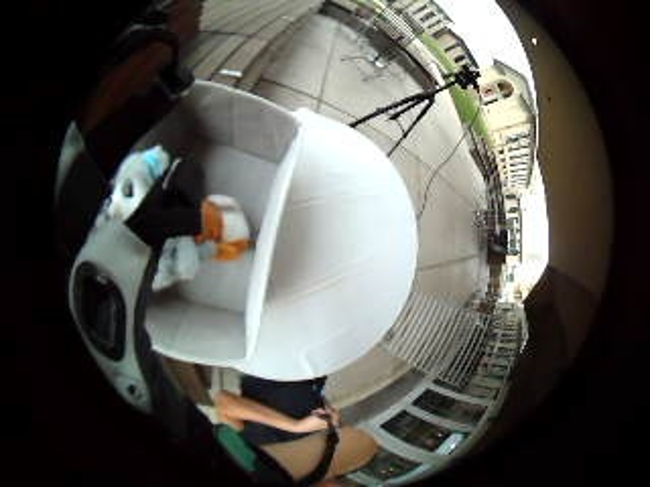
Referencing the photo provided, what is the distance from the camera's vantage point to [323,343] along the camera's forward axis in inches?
14.77

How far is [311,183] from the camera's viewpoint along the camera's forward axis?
13.97 inches

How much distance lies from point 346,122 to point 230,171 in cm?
141.2

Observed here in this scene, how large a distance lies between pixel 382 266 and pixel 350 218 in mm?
195

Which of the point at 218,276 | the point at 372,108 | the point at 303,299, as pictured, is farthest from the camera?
the point at 372,108

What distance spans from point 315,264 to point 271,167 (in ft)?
0.791

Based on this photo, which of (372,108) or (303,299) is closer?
(303,299)

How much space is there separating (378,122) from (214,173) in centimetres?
189.8

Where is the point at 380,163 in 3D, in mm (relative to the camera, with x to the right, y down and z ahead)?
(161, -227, 447)

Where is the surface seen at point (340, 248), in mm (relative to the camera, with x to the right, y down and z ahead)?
(26, 37, 395)

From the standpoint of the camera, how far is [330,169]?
0.375 meters

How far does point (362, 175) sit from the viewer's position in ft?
1.380

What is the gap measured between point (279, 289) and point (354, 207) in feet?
0.919

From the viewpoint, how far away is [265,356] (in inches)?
11.90

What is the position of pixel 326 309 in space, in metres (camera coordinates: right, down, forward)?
(-0.010, 0.197, 0.377)

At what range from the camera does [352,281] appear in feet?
1.356

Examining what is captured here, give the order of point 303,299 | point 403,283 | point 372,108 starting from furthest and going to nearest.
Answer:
point 372,108
point 403,283
point 303,299

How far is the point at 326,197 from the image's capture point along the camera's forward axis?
1.222 feet

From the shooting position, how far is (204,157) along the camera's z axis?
231 millimetres

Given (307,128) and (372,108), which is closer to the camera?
(307,128)

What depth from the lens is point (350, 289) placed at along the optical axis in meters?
0.410

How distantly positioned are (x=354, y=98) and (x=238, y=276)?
6.406ft

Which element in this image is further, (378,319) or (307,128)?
(378,319)
